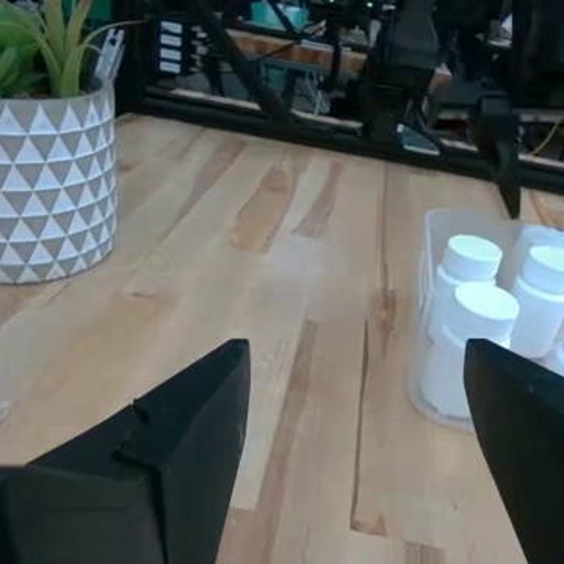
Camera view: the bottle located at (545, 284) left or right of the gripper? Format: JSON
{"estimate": "right"}
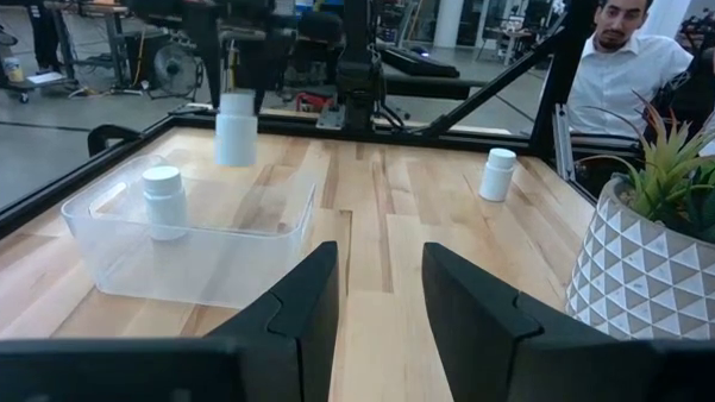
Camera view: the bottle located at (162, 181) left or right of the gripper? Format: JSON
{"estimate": "left"}
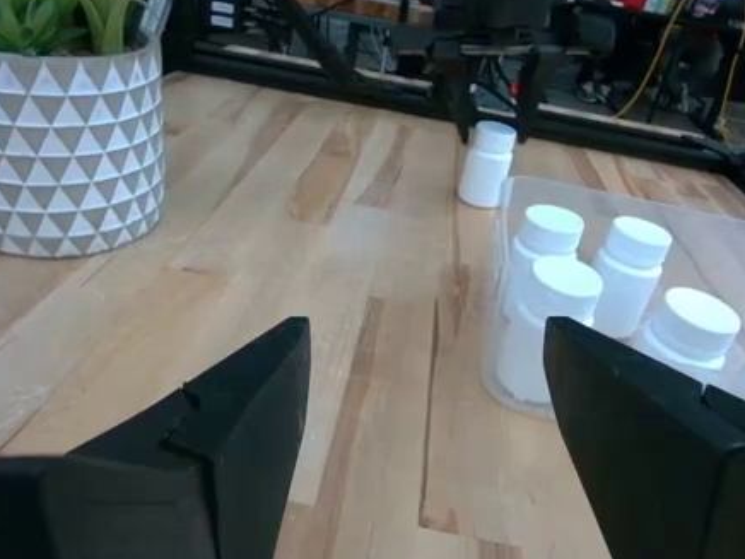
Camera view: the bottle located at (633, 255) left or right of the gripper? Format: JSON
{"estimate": "right"}
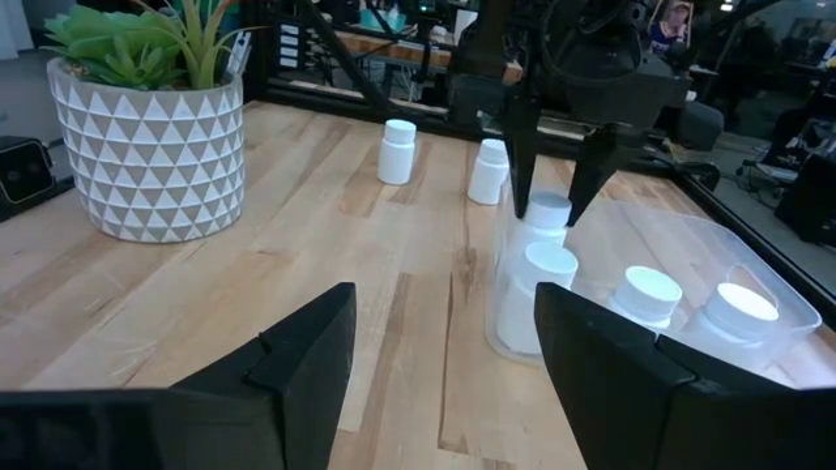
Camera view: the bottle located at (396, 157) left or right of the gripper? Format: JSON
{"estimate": "left"}
